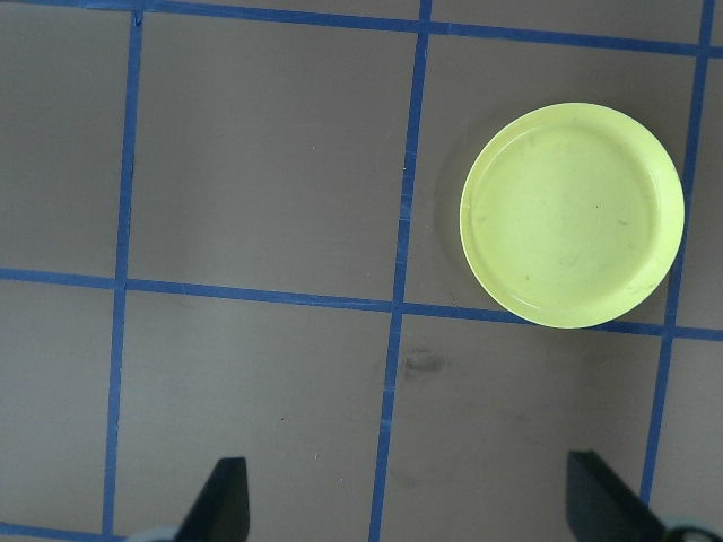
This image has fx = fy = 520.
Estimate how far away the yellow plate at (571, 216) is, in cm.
43.2
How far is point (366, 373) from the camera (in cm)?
46.3
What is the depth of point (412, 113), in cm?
44.4
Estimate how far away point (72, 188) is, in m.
0.453
